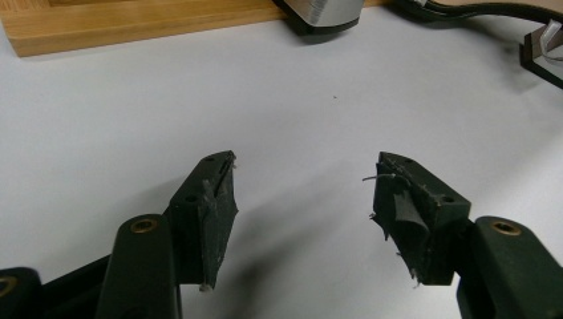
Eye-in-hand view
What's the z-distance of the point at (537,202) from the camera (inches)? Roughly 7.1 in
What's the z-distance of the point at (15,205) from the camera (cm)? Roughly 10.4 cm
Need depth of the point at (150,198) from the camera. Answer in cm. Roughly 11.9 cm
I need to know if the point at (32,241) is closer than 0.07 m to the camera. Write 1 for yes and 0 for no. 0
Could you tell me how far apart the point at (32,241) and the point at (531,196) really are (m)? Roughly 0.261 m
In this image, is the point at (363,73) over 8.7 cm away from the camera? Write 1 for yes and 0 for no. 1
